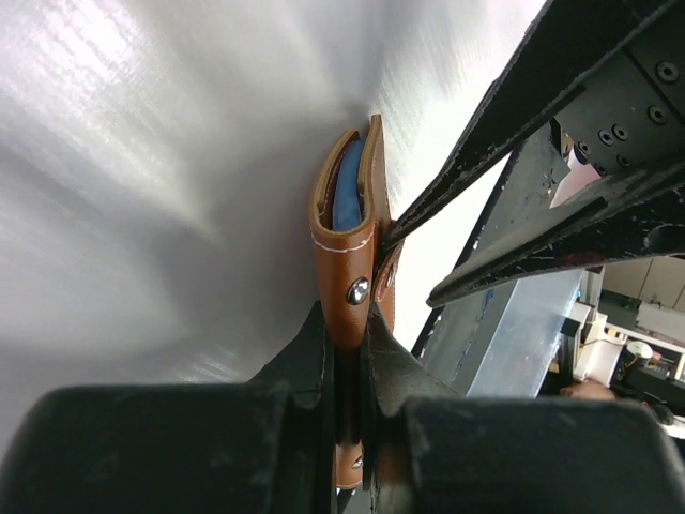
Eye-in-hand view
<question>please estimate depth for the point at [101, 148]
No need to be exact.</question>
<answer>8 cm</answer>
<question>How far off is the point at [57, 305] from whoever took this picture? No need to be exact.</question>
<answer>8 cm</answer>
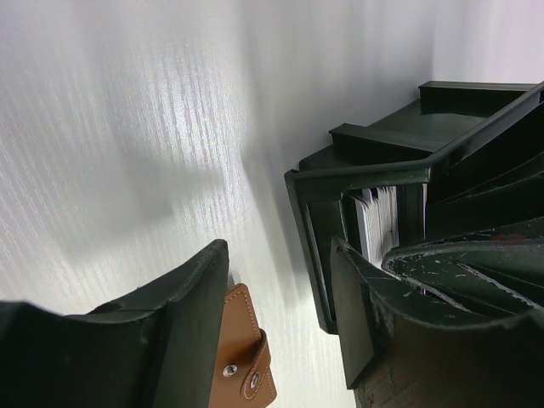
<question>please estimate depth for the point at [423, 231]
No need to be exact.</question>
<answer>17 cm</answer>
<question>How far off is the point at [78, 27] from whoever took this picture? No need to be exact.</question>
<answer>12 cm</answer>
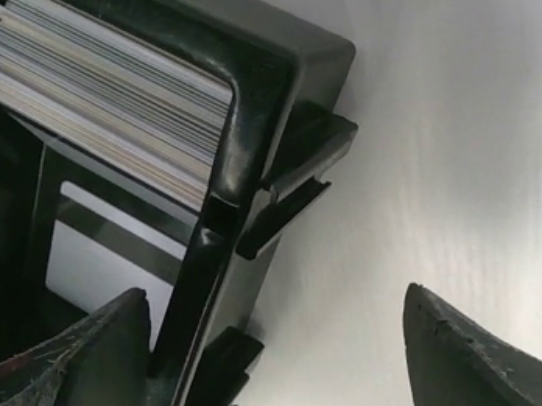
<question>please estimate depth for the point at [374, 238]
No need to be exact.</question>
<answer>19 cm</answer>
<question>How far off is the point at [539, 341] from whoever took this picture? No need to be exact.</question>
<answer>18 cm</answer>
